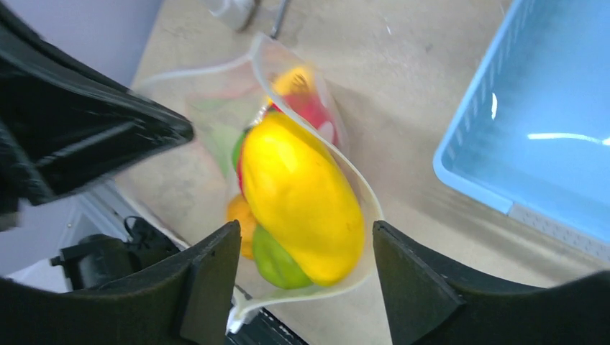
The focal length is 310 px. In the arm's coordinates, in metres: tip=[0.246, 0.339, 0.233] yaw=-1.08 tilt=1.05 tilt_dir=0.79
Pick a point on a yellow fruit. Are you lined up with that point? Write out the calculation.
Yellow fruit: at (302, 194)
Where the gripper would land if lowered vertically: (342, 231)
Gap right in the picture ≈ -0.016 m
Gap up in the picture ≈ 0.021 m
Picture right, in the arm's axes = (cos(yaw), sin(yaw)) = (cos(-1.08), sin(-1.08)) = (0.471, -0.882)
Picture up, in the arm's axes = (-sin(yaw), cos(yaw)) = (0.882, 0.471)
Move = gap right × picture right + gap up × picture up = -0.016 × (0.471, -0.882) + 0.021 × (0.882, 0.471) = (0.011, 0.024) m
Target = tip + move = (0.246, 0.339) + (0.011, 0.024) = (0.257, 0.363) m
Distance to move = √(0.011² + 0.024²) = 0.026 m
Lined up (within 0.02 m)? 0.026 ≥ 0.02, so no
